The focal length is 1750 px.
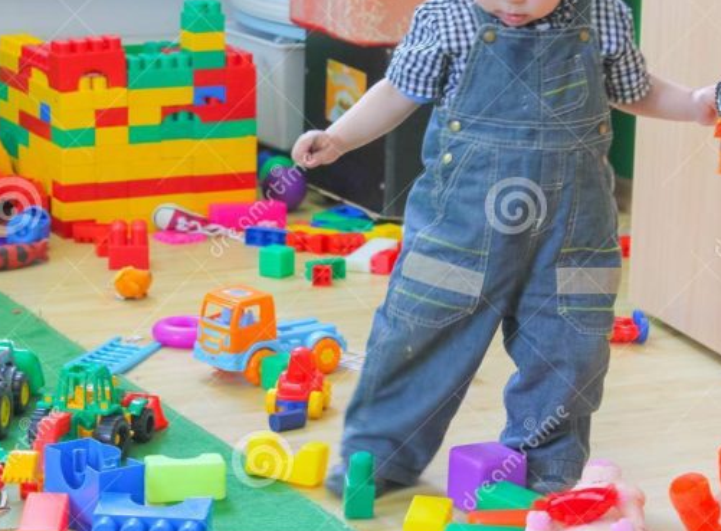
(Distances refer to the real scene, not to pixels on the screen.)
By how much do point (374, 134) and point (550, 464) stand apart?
353 millimetres

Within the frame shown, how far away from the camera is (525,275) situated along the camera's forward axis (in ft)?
5.30

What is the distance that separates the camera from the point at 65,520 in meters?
1.52

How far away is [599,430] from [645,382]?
0.61 ft

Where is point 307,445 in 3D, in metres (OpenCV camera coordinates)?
(-0.05, 0.17, 1.67)

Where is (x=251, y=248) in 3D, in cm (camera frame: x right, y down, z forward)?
(-16, -3, 257)

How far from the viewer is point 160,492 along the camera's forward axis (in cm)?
158

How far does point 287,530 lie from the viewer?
61.5 inches

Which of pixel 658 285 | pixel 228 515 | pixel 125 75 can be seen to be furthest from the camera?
pixel 125 75

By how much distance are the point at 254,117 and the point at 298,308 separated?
0.57m

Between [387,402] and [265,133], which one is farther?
[265,133]

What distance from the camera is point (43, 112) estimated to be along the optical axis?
2.64m

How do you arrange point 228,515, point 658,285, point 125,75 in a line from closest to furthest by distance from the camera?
1. point 228,515
2. point 658,285
3. point 125,75

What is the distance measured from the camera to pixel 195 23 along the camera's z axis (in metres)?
2.70

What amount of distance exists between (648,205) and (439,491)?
0.67m

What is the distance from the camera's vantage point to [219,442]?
1772 mm

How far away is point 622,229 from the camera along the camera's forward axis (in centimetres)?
271

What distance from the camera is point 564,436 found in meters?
1.66

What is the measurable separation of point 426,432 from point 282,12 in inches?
54.5

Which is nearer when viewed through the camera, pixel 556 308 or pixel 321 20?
pixel 556 308

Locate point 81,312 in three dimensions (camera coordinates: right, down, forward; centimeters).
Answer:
(-35, 6, 221)

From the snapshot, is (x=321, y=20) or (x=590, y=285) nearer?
(x=590, y=285)

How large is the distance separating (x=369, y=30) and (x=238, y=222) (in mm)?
351
